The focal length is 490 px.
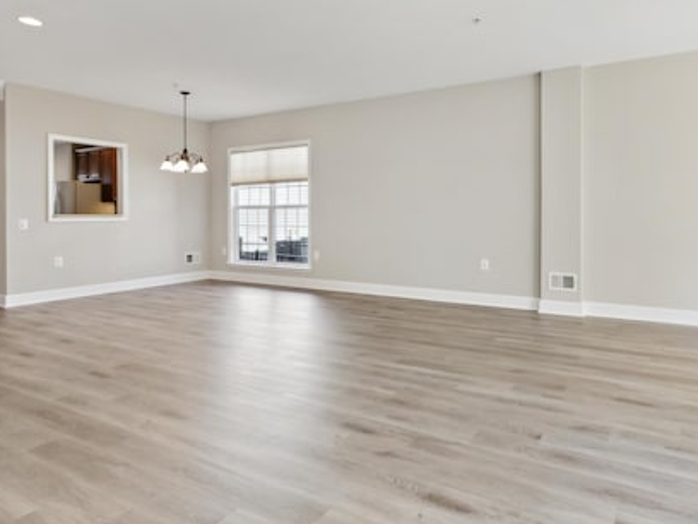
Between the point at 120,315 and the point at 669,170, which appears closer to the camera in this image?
the point at 669,170

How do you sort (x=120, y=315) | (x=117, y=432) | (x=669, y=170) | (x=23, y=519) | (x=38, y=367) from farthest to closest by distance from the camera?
1. (x=120, y=315)
2. (x=669, y=170)
3. (x=38, y=367)
4. (x=117, y=432)
5. (x=23, y=519)

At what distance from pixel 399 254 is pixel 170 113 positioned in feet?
13.7

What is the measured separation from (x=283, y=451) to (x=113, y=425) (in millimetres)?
935

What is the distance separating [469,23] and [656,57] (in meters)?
2.14

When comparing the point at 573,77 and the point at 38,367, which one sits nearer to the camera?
the point at 38,367

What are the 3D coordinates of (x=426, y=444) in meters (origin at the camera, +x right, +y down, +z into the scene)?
(0.37, 0.82, 2.28)

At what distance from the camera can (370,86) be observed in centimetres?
582

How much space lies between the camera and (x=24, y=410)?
9.32ft

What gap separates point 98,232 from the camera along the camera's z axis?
691 centimetres

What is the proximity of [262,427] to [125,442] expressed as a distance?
1.99ft

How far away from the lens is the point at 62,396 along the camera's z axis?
9.93ft

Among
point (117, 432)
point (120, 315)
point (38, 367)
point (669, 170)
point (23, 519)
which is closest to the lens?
point (23, 519)

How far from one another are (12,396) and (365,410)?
2.05 m

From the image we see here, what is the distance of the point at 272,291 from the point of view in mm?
6889

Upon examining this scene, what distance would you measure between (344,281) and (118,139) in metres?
3.72

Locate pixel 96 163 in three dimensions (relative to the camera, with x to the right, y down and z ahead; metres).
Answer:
(-3.60, -1.45, 7.26)

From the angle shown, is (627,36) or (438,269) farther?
(438,269)

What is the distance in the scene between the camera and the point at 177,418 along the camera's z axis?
266cm

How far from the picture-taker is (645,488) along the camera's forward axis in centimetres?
184

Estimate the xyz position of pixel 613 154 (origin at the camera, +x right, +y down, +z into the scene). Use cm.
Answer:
(274, -111, 474)

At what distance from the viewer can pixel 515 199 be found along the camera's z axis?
5.42 metres

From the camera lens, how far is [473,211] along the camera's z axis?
18.8 ft
